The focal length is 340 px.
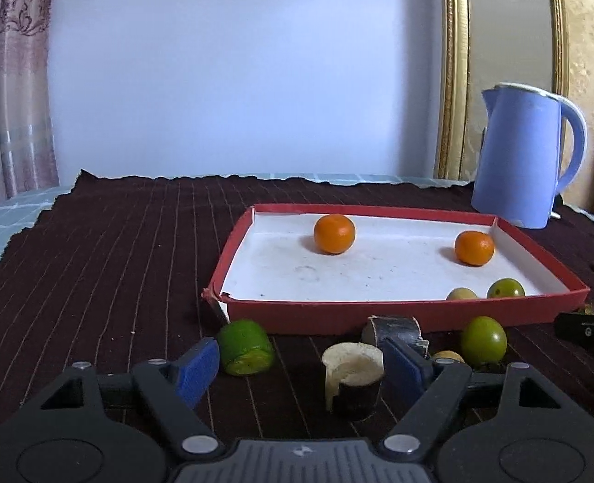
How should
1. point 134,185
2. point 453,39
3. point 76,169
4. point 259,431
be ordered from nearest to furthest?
point 259,431 → point 134,185 → point 453,39 → point 76,169

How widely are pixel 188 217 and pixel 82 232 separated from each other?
0.151 m

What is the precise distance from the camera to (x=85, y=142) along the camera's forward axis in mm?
943

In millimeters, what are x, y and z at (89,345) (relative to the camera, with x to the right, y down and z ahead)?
(-150, 73, 208)

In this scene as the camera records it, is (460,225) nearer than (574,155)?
Yes

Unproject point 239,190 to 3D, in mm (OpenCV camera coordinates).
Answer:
(-98, -87, 580)

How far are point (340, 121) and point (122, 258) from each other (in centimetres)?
73.5

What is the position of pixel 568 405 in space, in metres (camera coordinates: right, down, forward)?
(0.067, 0.039, 0.058)

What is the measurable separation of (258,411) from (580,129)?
64.2 centimetres

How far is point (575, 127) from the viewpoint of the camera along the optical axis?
43.2 cm

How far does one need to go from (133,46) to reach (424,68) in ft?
2.773

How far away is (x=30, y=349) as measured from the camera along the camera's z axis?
0.632 feet

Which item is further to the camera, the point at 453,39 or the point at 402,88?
the point at 402,88

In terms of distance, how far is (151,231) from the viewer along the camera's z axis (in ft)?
1.332

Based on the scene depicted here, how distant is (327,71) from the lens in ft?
2.802

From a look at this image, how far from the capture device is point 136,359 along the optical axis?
0.200m

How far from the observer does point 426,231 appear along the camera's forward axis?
400 millimetres

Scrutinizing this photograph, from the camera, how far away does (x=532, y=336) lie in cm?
22.7

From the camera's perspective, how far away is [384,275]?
1.044ft

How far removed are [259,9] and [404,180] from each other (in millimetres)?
613

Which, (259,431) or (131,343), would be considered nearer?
(259,431)

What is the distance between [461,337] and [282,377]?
0.122 m

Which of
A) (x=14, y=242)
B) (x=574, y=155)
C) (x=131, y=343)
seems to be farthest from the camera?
(x=574, y=155)
